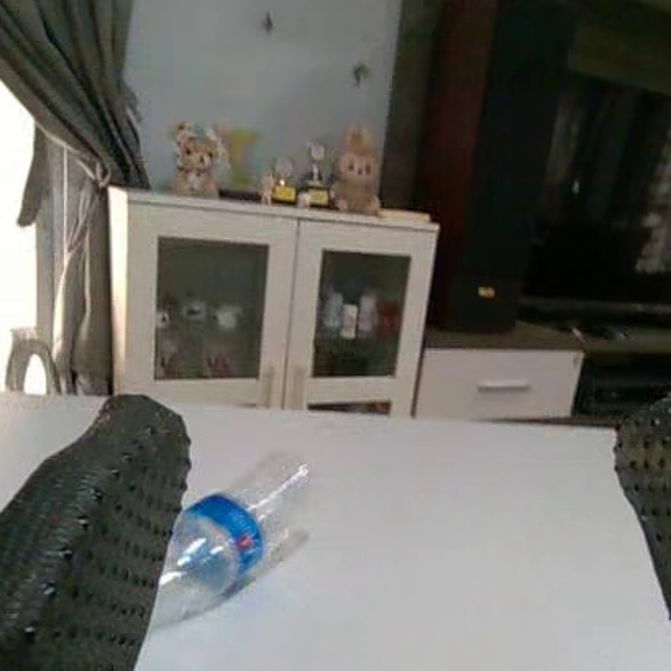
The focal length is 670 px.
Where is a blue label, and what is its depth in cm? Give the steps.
Location: (217, 507)
Edges: (207, 497), (259, 560)
Span in pixels = √((259 − 207)² + (560 − 497)²) = 82 px
True span ≈ 4.7 cm
Distance = focal length × true span / span in pixels = 670 × 4.7 / 82 = 38.4 cm
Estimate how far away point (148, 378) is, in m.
1.268
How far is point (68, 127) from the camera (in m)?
1.285
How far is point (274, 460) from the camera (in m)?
0.463
